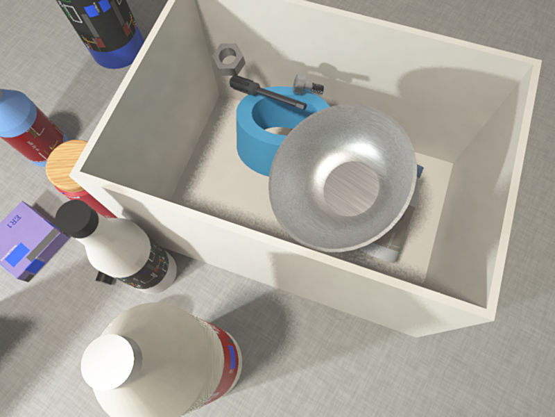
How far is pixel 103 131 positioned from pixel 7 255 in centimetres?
28.3

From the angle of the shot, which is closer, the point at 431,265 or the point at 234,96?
the point at 431,265

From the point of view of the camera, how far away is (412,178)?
1.215ft

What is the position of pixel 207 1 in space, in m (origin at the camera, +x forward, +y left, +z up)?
(0.489, 0.080, 0.237)

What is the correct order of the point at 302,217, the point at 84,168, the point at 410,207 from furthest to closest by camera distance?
the point at 410,207, the point at 302,217, the point at 84,168

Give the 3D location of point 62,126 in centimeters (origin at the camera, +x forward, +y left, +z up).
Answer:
(66.0, 33.2, 12.6)

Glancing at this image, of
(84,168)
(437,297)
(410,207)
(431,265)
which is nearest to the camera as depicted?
(437,297)

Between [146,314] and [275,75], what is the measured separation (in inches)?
14.88

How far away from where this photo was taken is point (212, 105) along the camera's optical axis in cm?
65.3

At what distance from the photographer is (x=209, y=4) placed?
49.2 cm

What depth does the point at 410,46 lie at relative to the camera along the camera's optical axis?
1.461ft

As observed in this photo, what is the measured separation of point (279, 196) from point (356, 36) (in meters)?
0.19

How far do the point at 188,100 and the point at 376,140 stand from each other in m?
0.27

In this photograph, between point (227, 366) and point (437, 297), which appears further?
point (227, 366)

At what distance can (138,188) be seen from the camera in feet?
1.66

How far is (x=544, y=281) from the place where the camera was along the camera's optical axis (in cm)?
55.8

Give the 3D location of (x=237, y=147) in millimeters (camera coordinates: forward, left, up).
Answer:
(498, 47, 71)

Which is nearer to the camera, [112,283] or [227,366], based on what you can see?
[227,366]

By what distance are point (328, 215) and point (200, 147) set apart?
27.7 cm

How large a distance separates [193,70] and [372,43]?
229 millimetres

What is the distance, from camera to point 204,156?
0.63 m

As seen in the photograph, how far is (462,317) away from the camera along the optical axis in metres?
0.36

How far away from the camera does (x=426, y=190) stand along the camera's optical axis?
0.60 metres
